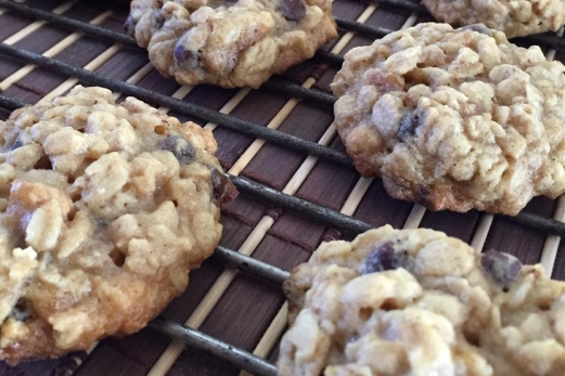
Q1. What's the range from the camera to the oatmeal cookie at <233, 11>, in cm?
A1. 27.1 centimeters from the camera.

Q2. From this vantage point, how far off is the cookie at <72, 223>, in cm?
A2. Roughly 21.5 centimeters.

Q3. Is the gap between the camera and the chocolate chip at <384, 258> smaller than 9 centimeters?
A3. No.

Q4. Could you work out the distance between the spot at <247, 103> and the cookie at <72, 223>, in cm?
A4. Close to 7.9 centimeters.

